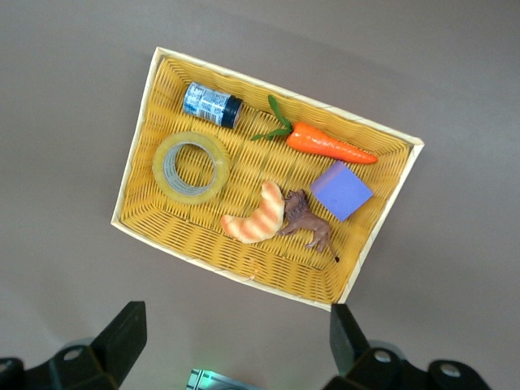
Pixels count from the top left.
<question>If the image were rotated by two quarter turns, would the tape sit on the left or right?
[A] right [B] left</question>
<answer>[A]</answer>
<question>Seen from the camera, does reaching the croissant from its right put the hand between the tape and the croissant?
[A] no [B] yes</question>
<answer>[A]</answer>
